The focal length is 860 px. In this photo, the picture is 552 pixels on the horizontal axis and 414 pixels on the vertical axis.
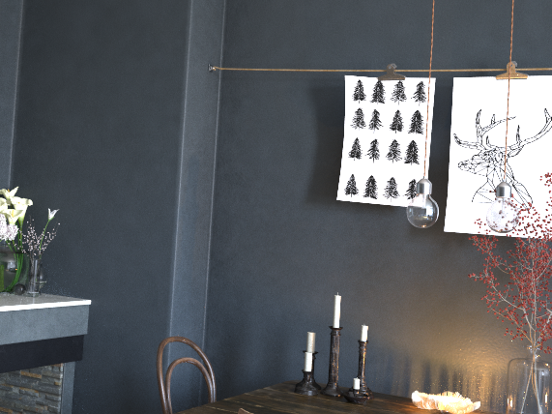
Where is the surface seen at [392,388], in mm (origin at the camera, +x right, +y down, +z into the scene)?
(504, 787, 3824)

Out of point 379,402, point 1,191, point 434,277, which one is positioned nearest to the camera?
point 379,402

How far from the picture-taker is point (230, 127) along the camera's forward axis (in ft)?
14.0

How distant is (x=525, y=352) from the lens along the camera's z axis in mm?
3584

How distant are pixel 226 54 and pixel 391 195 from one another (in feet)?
3.78

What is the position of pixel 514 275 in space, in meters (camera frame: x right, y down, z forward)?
(0.97, 0.28, 3.61)

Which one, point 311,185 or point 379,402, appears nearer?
point 379,402

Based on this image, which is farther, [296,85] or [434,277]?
[296,85]

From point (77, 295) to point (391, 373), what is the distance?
5.19 feet

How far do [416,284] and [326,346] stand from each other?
51 centimetres

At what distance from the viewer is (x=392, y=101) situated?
149 inches

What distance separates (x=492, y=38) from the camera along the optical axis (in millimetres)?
3693

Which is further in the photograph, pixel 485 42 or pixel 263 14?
pixel 263 14

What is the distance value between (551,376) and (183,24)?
222cm

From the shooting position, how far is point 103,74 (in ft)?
14.0

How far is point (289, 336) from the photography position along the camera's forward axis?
406cm

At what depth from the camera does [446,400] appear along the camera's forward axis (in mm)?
3476

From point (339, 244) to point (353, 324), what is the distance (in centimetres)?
36

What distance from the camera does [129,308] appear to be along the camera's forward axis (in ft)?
13.5

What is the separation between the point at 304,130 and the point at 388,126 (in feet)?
1.49

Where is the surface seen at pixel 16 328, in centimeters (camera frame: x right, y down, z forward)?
(-116, 55, 378)

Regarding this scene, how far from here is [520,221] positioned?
3503 millimetres

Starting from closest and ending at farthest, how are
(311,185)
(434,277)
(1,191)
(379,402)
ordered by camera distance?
(379,402) < (434,277) < (311,185) < (1,191)
